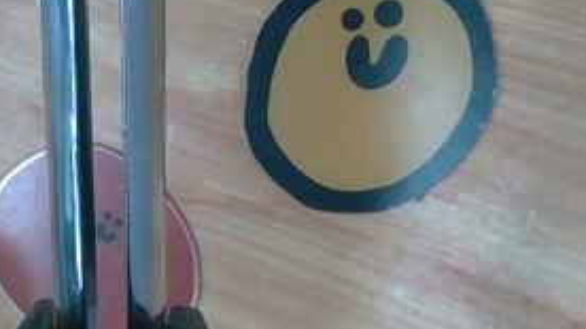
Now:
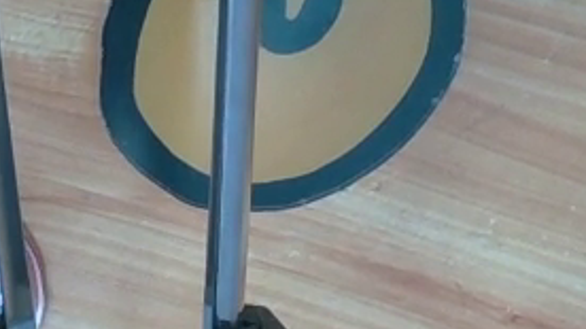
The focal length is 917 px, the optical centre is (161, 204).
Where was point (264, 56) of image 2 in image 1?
[355, 91]
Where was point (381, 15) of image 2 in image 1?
[436, 61]
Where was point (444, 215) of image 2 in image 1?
[502, 224]
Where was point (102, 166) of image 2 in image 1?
[246, 176]
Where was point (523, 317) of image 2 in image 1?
[582, 325]
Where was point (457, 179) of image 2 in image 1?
[508, 192]
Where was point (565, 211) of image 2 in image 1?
out of view
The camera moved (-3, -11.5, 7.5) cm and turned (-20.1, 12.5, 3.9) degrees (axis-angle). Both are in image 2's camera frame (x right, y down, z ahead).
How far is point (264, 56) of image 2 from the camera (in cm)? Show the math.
In image 1: (355, 91)
Lens distortion: small
Corrected for the turn = (355, 91) rotated by (20.1, -12.5, -3.9) degrees = (140, -268)
Disparity in y = -268 - 56 = -324 px
Pixels from centre = -268 - 204 = -472 px
Depth = (focal length × move down - pixels from centre × move ahead) / disparity = (917 × (-11.5) - (-472) × 7.5) / (-324) = (-10545.5 - (-3540)) / (-324) = -7005.5 / (-324) = 21.6 cm
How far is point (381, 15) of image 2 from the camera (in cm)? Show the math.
In image 1: (436, 61)
Lens distortion: small
Corrected for the turn = (436, 61) rotated by (20.1, -12.5, -3.9) degrees = (225, -304)
Disparity in y = -304 - 15 = -319 px
Pixels from centre = -304 - 204 = -508 px
Depth = (focal length × move down - pixels from centre × move ahead) / disparity = (917 × (-11.5) - (-508) × 7.5) / (-319) = (-10545.5 - (-3810)) / (-319) = -6735.5 / (-319) = 21.1 cm
